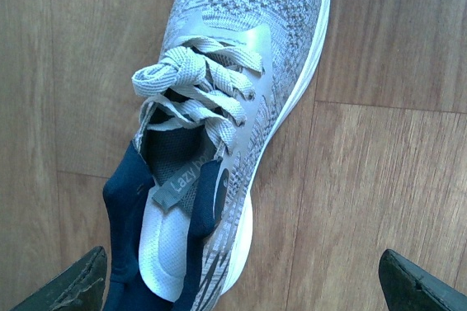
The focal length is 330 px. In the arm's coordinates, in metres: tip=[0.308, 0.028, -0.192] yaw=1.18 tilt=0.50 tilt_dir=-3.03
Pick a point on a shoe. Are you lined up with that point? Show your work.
Shoe: pixel (235, 68)
Spot straight below the gripper: (276, 198)
Offset right in the picture: about -0.015 m
Offset up in the picture: about 0.071 m
Picture right, in the arm's axes = (cos(yaw), sin(yaw)) = (cos(1.18), sin(1.18)) = (0.381, 0.925)
Picture up, in the arm's axes = (-sin(yaw), cos(yaw)) = (-0.925, 0.381)
Move = offset right * picture right + offset up * picture up = -0.015 * (0.381, 0.925) + 0.071 * (-0.925, 0.381) = (-0.071, 0.013) m
Goal = tip + move = (0.308, 0.028) + (-0.071, 0.013) = (0.237, 0.041) m
Length of the move = sqrt((-0.071)^2 + 0.013^2) = 0.072 m
Lined up (within 0.02 m)? 0.072 >= 0.02, so no
